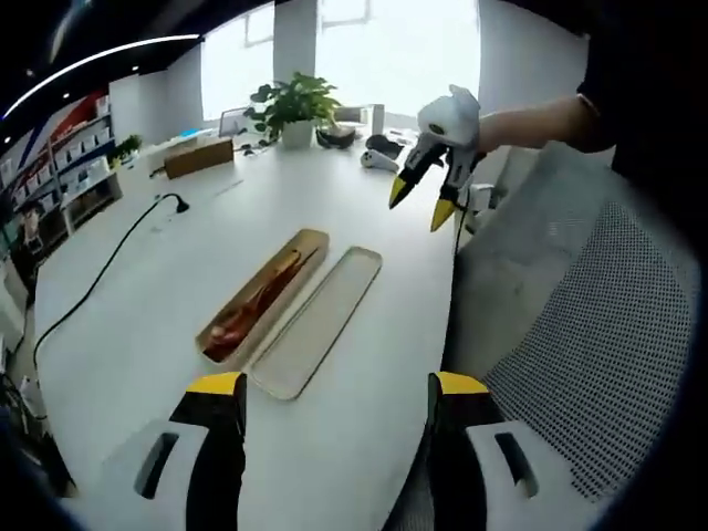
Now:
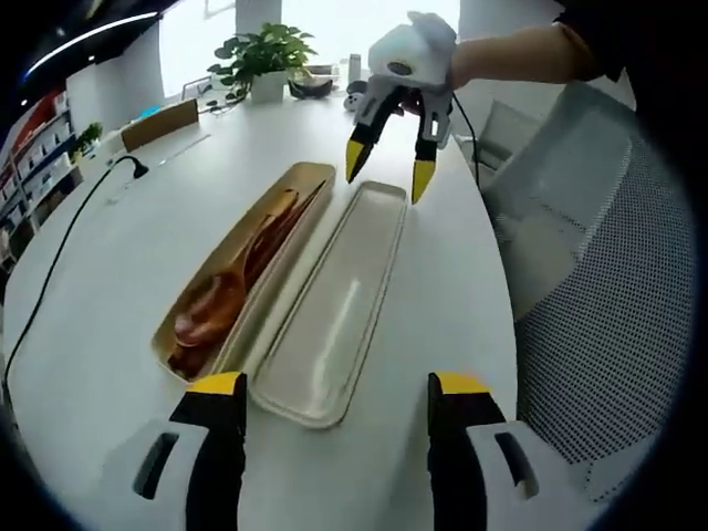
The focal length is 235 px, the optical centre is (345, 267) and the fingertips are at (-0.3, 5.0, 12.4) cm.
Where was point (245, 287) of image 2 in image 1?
[256, 316]
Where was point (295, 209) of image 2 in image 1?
[296, 266]
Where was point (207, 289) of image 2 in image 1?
[235, 313]
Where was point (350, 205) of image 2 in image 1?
[336, 265]
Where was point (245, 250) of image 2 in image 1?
[258, 294]
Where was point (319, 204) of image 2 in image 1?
[314, 262]
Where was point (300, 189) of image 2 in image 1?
[302, 251]
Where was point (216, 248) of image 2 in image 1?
[241, 289]
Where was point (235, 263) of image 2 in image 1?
[250, 302]
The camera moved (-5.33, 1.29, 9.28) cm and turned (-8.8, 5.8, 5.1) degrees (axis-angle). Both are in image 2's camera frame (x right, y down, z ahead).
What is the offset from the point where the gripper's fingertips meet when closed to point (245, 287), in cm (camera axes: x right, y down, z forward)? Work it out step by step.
Match in image 1: (256, 316)
Lens distortion: too large to triangulate
Estimated depth ≈ 14.3 cm
Right of the camera ≈ -6.6 cm
Down from the camera ≈ 1.3 cm
From the fingertips = (right, down, depth) − fingertips = (-6.6, 1.3, 14.3) − (-0.3, 5.0, 12.4) = (-6.3, -3.7, 1.9) cm
Between the fingers? no
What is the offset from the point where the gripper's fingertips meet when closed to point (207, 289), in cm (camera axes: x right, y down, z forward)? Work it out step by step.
Match in image 1: (235, 313)
Lens distortion: too large to triangulate
Estimated depth ≈ 13.1 cm
Right of the camera ≈ -8.9 cm
Down from the camera ≈ 1.4 cm
From the fingertips = (right, down, depth) − fingertips = (-8.9, 1.4, 13.1) − (-0.3, 5.0, 12.4) = (-8.6, -3.6, 0.7) cm
Between the fingers? no
